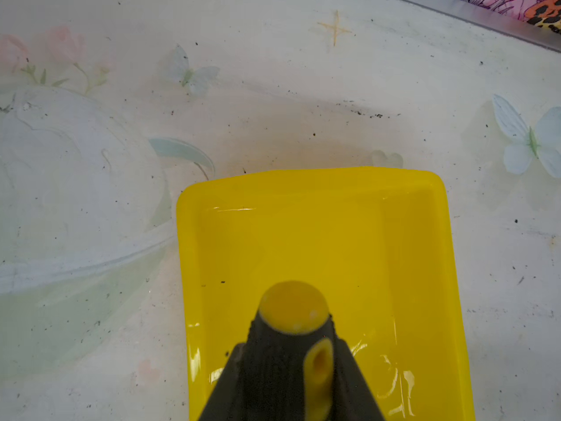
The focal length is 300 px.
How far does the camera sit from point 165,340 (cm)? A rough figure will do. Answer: 24 cm.
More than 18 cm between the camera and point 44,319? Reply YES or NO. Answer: YES.
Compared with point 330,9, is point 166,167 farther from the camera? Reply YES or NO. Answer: NO.
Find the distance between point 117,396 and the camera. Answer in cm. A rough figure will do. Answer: 23 cm.
